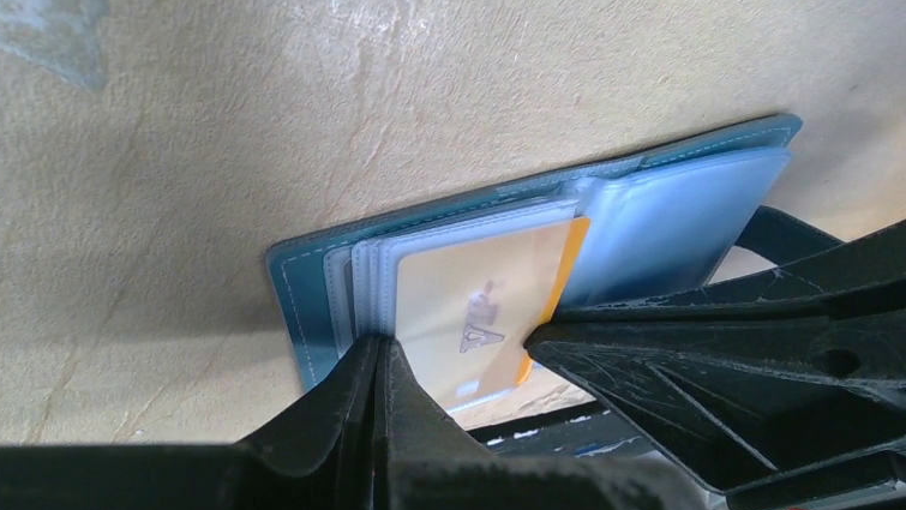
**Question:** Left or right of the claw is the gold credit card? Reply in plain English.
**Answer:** Pretty sure it's right.

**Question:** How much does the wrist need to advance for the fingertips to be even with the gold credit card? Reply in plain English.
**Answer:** 0.4 inches more.

